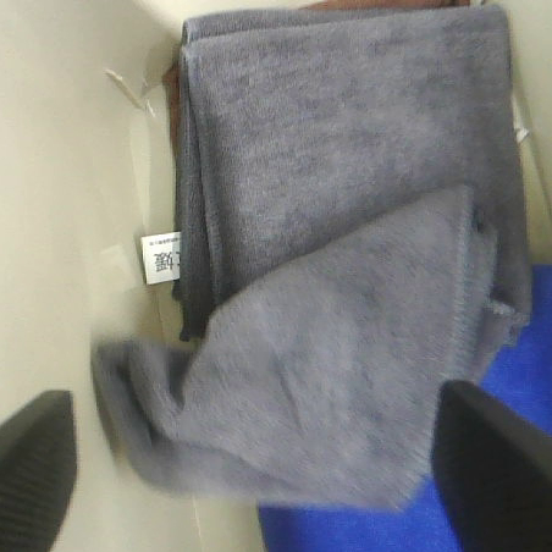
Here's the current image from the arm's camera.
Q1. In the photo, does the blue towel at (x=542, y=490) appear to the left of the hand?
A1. No.

